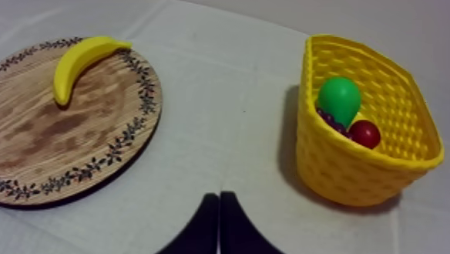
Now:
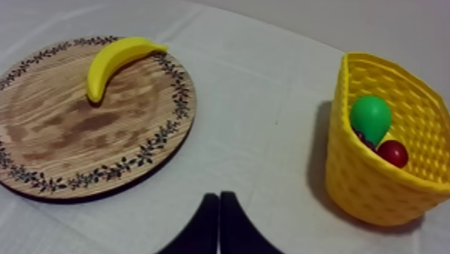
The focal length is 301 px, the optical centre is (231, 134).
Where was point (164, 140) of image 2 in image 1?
[132, 137]
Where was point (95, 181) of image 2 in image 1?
[67, 183]
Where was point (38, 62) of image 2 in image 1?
[5, 69]
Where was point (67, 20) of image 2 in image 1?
[32, 25]
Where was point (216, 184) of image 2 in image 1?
[189, 177]
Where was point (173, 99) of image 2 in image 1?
[139, 95]
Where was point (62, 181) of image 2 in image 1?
[36, 187]
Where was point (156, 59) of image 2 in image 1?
[120, 56]
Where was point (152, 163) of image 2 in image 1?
[121, 161]
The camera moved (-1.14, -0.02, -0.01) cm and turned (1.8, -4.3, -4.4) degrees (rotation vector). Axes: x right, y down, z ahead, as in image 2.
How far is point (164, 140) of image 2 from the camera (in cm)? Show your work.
Same point in image 1: (132, 137)
Lens distortion: small
Without the rotation = (132, 137) rotated by (-1.8, 4.3, 4.4) degrees = (156, 140)
Disparity in x = 156 - 164 = -8 px, too small to triangulate
Depth ≈ 32.8 cm
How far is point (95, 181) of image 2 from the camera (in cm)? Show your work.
Same point in image 1: (67, 183)
Lens distortion: too large to triangulate
Depth ≈ 27.6 cm
